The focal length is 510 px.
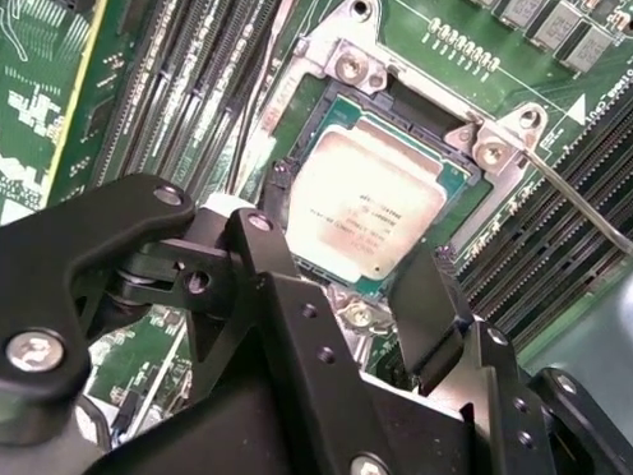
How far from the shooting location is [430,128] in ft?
0.48

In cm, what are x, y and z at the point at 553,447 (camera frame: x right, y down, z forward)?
(5.0, 4.5, 10.5)

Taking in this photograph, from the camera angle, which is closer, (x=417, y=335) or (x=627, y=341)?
(x=417, y=335)

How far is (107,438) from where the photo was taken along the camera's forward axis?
19.9cm

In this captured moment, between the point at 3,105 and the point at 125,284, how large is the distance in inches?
3.73

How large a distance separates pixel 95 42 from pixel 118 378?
0.486 feet

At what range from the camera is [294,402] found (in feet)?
0.23

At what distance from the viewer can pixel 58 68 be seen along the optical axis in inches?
5.79

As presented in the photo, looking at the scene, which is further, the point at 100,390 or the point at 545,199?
the point at 100,390

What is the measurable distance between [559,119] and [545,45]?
0.02m

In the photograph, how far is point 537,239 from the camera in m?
0.16

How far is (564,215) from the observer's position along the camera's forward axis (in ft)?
0.51

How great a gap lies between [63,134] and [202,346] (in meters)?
0.06

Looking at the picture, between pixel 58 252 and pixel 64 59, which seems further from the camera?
pixel 64 59

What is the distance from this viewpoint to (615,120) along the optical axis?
0.14 meters

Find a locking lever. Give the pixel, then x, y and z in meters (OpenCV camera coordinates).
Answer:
(604,222), at (0.061, -0.003, 0.107)

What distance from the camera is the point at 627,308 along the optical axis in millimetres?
163

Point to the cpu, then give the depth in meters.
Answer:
(370, 198), 0.149 meters

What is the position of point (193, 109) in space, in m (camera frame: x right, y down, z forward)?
(-0.036, -0.037, 0.147)
